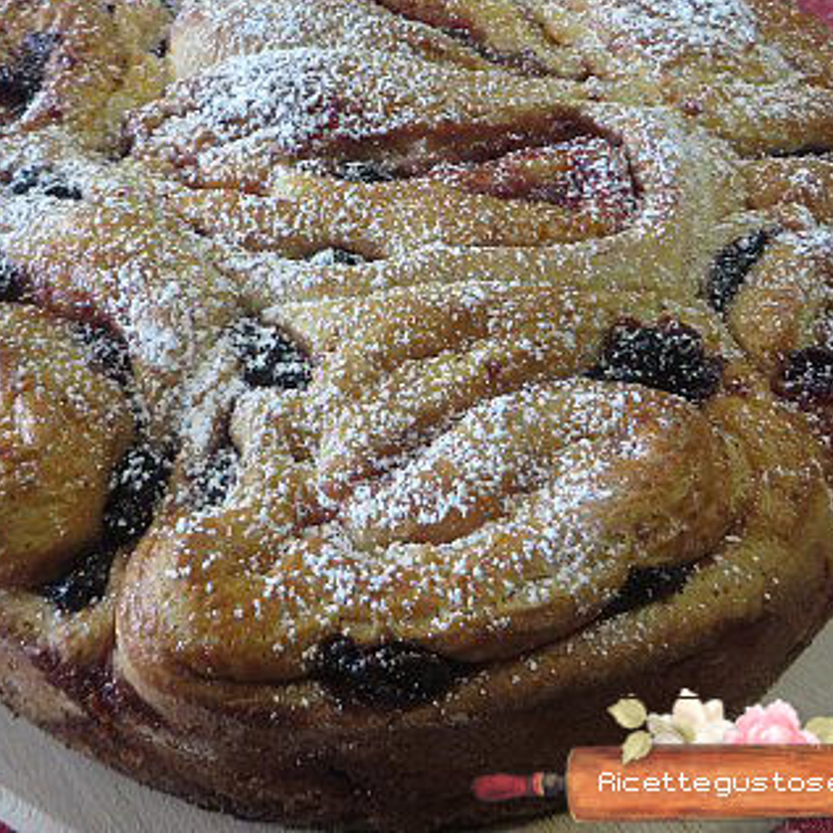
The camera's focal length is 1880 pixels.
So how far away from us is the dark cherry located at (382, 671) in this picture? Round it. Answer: Roughly 39 centimeters
